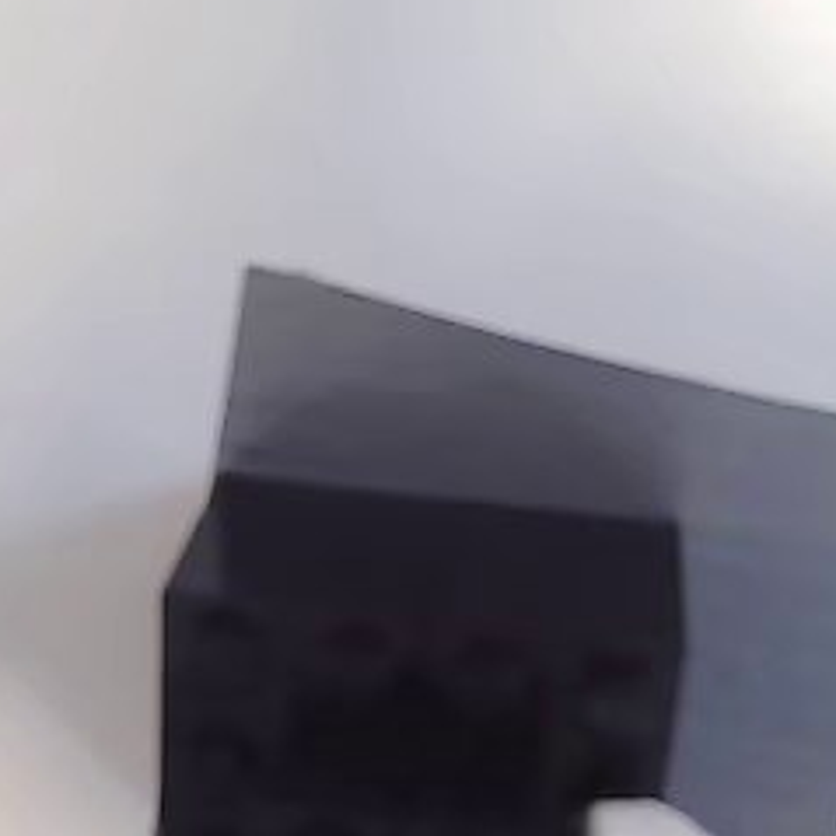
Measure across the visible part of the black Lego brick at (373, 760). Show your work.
True size ≈ 3.1 cm
Opposite edges: (161, 737), (658, 792)
Apparent size = √((658 − 161)² + (792 − 737)²) = 500 px
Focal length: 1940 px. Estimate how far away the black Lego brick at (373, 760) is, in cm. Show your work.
Depth = focal length × true size ÷ apparent size = 1940 × 3.1 ÷ 500 = 12.0 cm
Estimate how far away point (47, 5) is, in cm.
12.3
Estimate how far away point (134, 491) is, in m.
0.136
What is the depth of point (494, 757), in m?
0.119
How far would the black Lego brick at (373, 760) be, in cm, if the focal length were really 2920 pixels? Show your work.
Depth = focal length × true size ÷ apparent size = 2920 × 3.1 ÷ 500 = 18.1 cm
